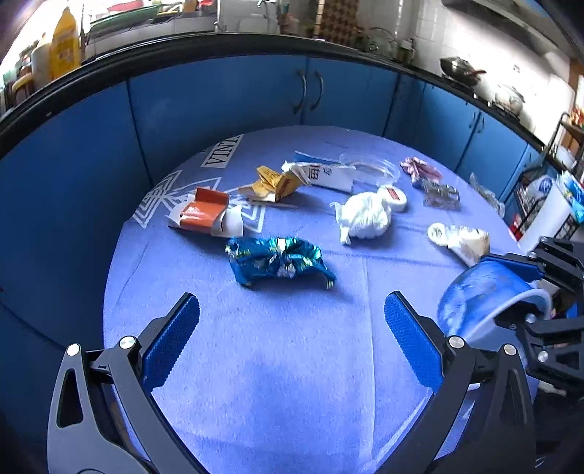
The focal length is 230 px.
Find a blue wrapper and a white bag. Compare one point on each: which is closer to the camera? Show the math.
Blue wrapper: at (277, 259), depth ≈ 16.1 cm
White bag: at (365, 215), depth ≈ 20.1 cm
Comparison: 16.1 < 20.1
Closer: blue wrapper
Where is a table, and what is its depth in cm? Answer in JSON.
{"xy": [255, 364], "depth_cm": 13.2}
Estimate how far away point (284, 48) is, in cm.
32.5
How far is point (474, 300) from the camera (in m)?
0.098
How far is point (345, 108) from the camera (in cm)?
61.8
